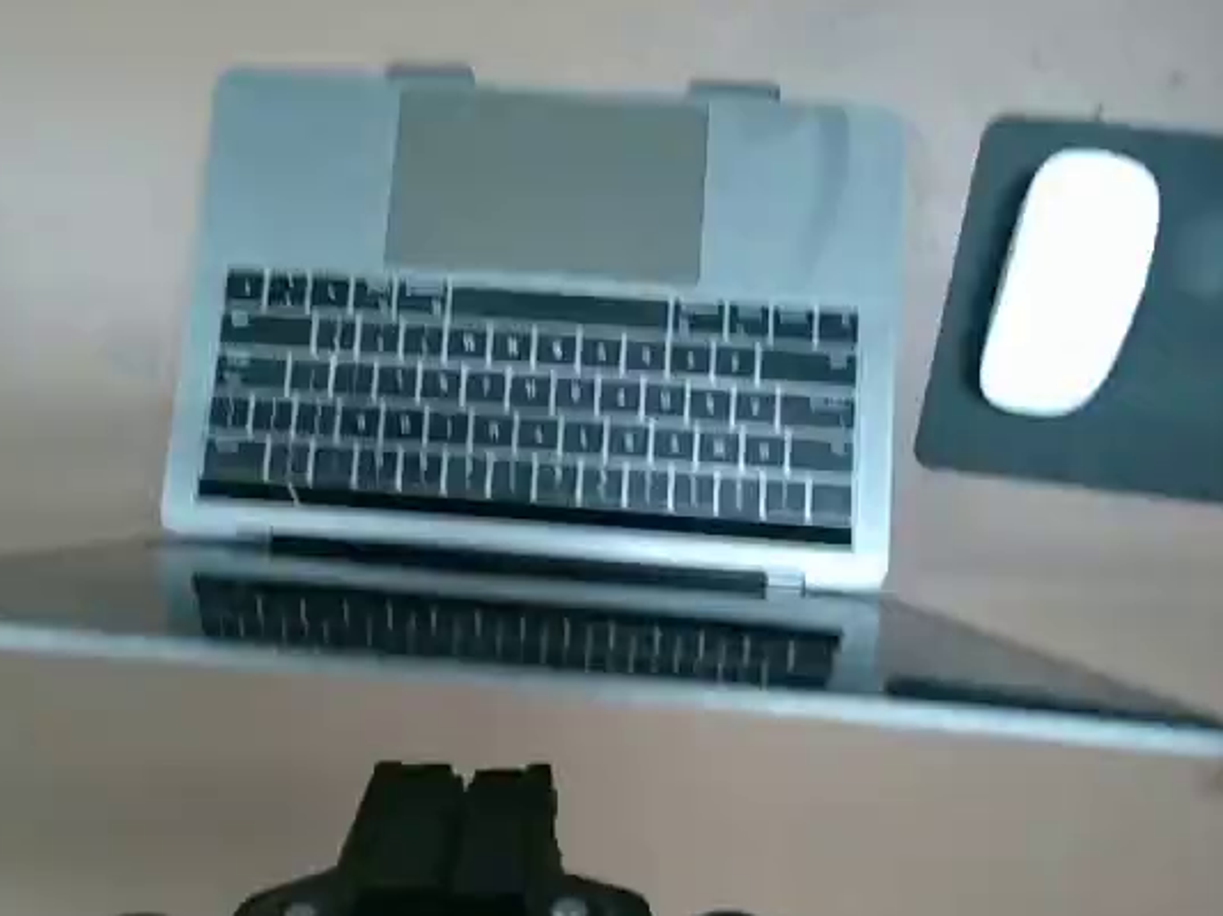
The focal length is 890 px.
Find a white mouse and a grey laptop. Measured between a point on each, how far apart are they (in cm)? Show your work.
White mouse: pixel (1086, 233), depth ≈ 38.4 cm
Grey laptop: pixel (503, 320), depth ≈ 37.9 cm
Gap in the image plane ≈ 25.8 cm
Depth gap = 38.4 − 37.9 = 0.5 cm
Total distance = √(gap in the image plane² + depth gap²) = √(25.8² + 0.5²) = 25.8 cm
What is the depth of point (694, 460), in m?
0.370
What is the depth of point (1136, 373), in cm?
41.8
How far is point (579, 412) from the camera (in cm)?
37.4
